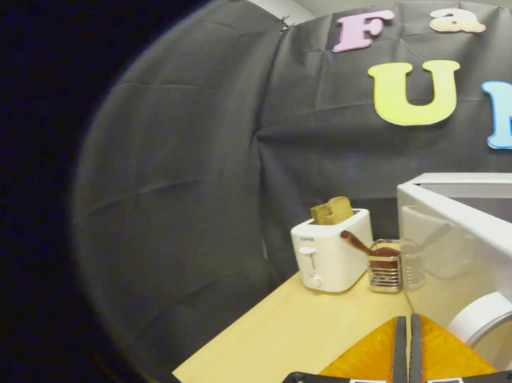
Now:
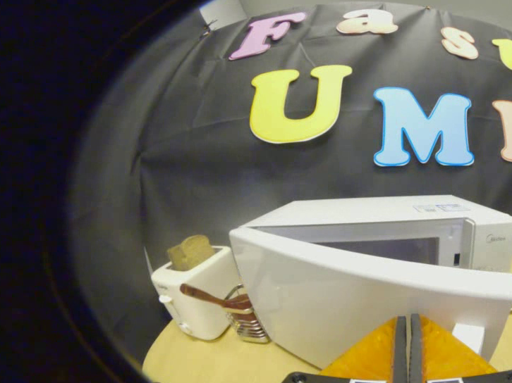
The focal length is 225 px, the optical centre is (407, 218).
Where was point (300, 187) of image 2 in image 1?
[424, 164]
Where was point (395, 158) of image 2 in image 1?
[506, 141]
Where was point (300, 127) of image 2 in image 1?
[423, 112]
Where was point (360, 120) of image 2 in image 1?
[471, 108]
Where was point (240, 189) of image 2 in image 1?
[368, 164]
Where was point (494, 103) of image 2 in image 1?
out of view
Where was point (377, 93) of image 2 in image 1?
[485, 85]
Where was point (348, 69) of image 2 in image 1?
[455, 64]
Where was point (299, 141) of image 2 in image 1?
[424, 124]
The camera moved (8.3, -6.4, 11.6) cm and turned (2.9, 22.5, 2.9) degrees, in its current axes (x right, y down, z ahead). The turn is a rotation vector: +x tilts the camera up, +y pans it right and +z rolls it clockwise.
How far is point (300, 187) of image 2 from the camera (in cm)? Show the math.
Match in image 1: (424, 164)
Lens distortion: too large to triangulate
Depth by eye ≈ 63.1 cm
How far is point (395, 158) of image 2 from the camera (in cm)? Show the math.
Match in image 1: (506, 141)
Lens distortion: too large to triangulate
Depth by eye ≈ 70.5 cm
